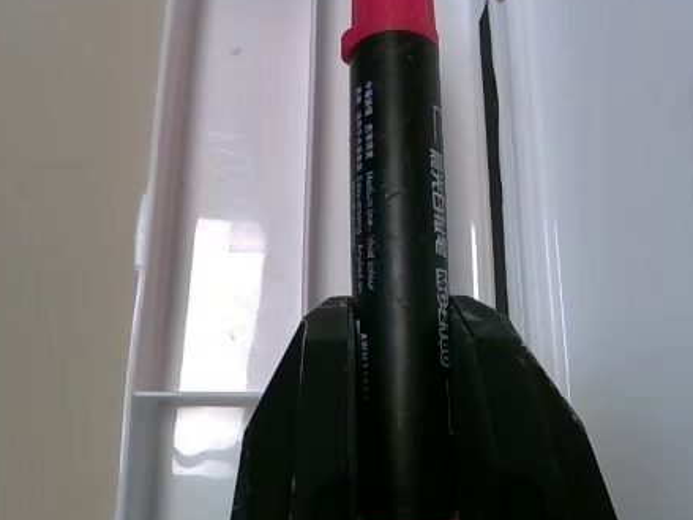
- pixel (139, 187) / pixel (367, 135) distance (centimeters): 7
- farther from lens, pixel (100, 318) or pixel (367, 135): pixel (100, 318)
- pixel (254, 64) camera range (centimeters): 17
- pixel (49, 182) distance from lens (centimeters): 16
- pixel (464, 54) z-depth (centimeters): 17
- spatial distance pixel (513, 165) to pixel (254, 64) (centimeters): 7
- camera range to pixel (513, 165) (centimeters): 16
